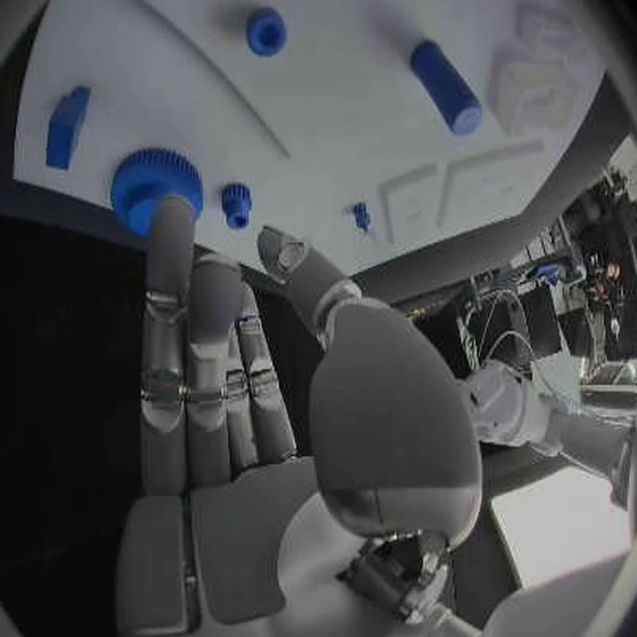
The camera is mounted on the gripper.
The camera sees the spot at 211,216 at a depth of 151 millimetres.
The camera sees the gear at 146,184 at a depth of 91 millimetres.
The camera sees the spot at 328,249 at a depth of 258 millimetres.
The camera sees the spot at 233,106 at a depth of 85 millimetres.
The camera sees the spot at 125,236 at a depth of 134 millimetres.
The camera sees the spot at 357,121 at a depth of 108 millimetres.
